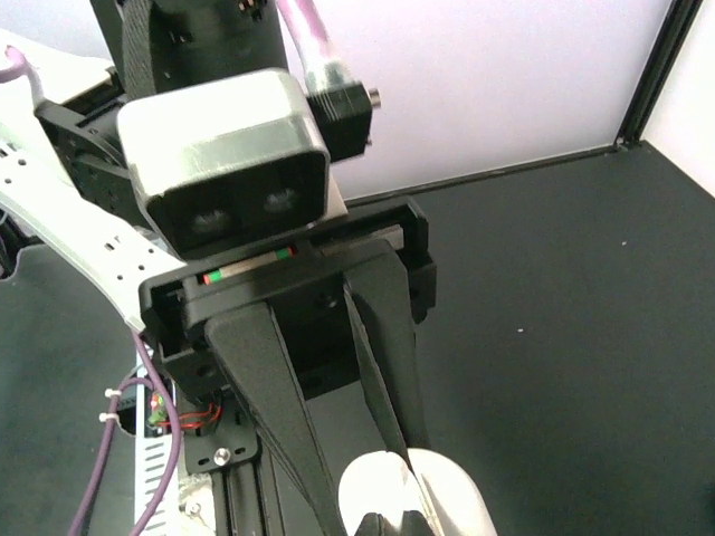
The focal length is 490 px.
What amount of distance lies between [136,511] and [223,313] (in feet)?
1.338

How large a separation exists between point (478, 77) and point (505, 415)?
1.609ft

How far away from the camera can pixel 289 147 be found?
0.105 meters

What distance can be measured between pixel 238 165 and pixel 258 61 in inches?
3.32

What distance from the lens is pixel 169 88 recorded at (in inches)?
6.29

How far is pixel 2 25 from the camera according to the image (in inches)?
20.06

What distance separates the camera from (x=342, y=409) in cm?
51.1

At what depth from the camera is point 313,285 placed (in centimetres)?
15.5

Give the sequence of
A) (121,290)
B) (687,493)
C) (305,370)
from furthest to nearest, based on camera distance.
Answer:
1. (687,493)
2. (121,290)
3. (305,370)

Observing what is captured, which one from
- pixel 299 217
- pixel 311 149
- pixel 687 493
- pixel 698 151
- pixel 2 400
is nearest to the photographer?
pixel 311 149

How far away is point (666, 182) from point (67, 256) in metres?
0.815

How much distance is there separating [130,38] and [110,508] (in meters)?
0.449

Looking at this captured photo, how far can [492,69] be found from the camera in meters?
0.709

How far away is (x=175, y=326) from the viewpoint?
15.8 cm

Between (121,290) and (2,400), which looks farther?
(2,400)

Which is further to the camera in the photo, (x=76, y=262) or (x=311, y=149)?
(x=76, y=262)

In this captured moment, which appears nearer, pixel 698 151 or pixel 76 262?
pixel 76 262

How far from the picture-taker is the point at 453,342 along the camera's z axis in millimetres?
562

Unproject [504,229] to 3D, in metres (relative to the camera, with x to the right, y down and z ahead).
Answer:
(0.212, -0.056, 0.689)

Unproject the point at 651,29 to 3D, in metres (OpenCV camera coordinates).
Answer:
(0.462, -0.374, 0.730)

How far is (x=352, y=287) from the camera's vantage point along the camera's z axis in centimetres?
15.8

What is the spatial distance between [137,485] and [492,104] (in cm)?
69.4

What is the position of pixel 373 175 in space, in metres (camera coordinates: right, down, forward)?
(0.028, -0.151, 0.796)
